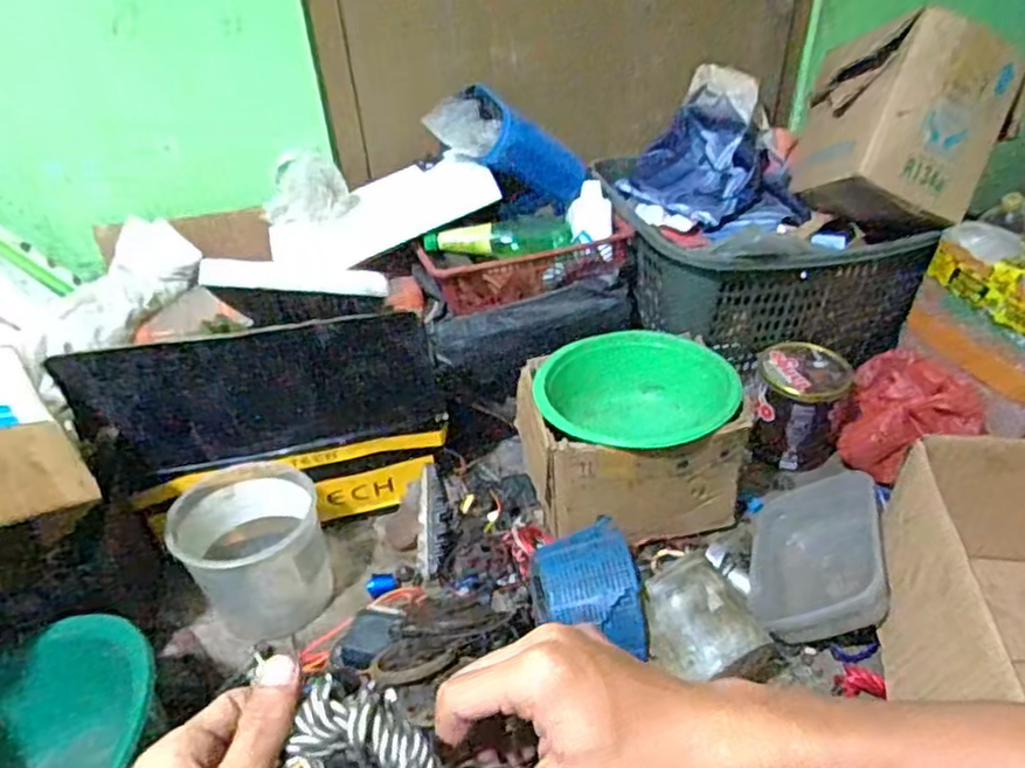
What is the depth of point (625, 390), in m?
1.00
